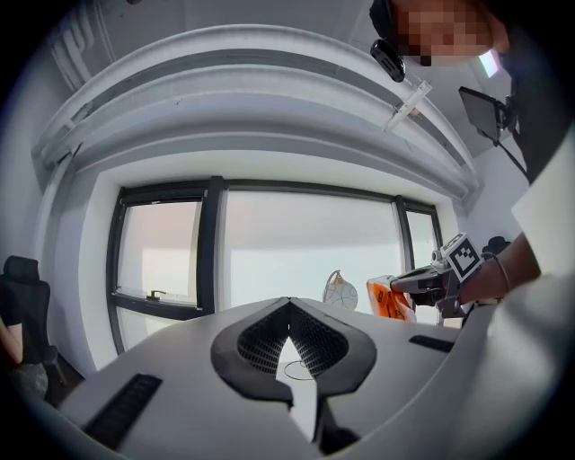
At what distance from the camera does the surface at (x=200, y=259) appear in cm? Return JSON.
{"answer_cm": 71.9}
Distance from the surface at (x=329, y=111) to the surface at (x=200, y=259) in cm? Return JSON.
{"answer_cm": 117.4}
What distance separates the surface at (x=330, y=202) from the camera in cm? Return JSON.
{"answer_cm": 106.9}
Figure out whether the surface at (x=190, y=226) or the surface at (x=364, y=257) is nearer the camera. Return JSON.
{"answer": "surface at (x=190, y=226)"}
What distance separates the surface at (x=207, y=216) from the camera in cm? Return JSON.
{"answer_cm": 77.6}
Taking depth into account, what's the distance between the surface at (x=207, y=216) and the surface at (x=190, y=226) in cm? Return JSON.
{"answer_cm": 16.7}
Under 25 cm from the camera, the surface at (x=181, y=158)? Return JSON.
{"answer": false}
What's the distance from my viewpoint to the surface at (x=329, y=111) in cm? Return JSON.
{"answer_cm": 64.3}
